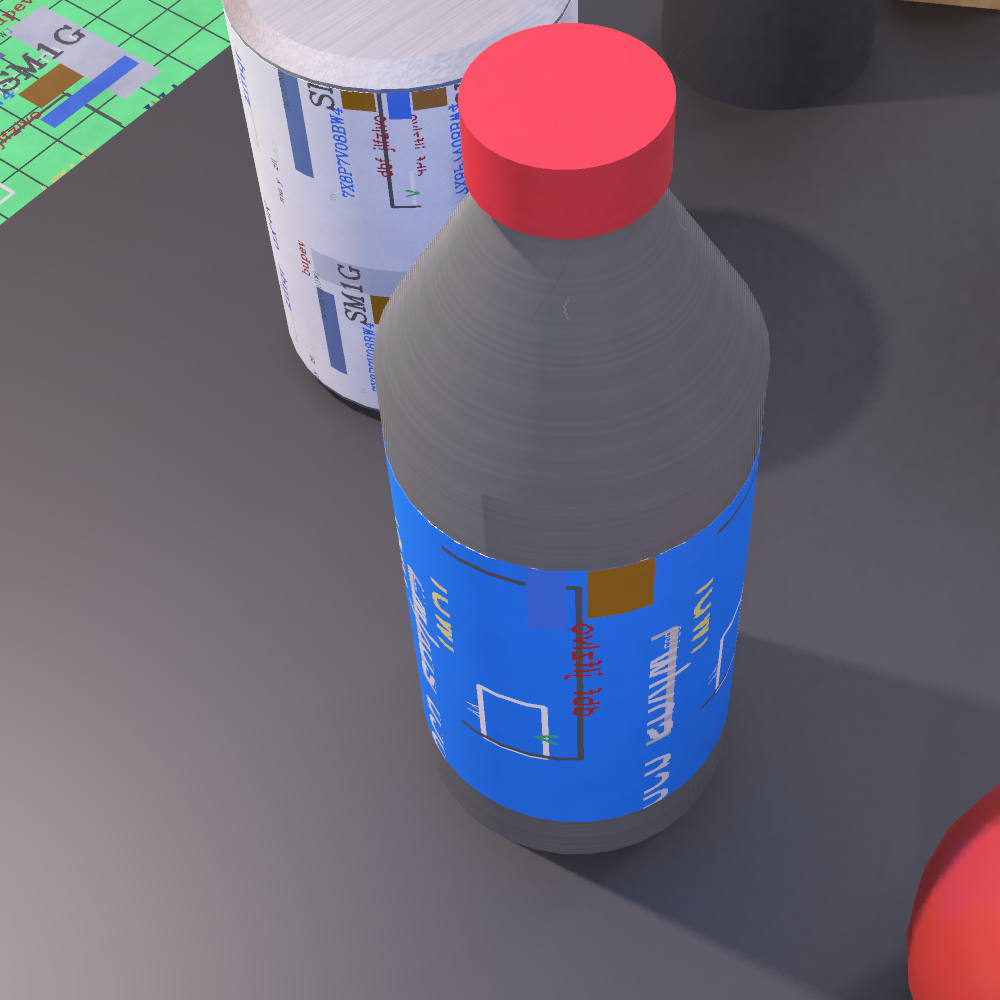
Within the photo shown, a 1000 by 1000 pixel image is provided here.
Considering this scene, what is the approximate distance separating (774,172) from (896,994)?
0.228 meters

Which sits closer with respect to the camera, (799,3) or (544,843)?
(544,843)

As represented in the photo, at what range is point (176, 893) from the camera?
1.204 ft

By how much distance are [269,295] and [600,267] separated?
222 millimetres

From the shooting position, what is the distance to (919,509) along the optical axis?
41.6cm

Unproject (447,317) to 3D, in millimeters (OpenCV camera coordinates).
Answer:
(-8, -27, 269)

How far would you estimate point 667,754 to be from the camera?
13.54 inches

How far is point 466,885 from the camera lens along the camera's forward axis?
36.5cm

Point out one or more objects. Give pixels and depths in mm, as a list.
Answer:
- bottle (572, 452): 267 mm

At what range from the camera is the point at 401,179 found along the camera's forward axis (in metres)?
0.370

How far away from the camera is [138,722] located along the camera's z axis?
0.391m

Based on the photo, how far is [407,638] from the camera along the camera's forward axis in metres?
0.401

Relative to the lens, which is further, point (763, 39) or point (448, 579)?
point (763, 39)

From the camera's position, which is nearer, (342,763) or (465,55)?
(465,55)

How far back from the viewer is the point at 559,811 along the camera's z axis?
0.353 metres

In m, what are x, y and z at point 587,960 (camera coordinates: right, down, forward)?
(0.017, 0.091, 0.355)

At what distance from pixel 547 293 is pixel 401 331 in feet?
0.107

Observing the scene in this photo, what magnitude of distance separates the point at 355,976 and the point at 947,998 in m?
0.117
